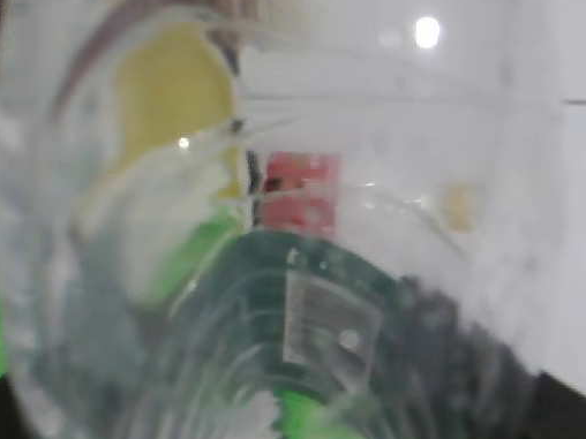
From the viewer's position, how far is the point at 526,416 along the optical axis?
7.2 cm

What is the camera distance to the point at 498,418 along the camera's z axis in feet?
0.25

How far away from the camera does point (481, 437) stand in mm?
79

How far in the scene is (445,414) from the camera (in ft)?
0.31

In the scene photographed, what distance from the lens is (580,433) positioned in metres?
0.07

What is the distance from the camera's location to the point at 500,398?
0.08m

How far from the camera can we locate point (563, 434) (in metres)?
0.07

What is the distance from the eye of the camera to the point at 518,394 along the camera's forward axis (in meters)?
0.08
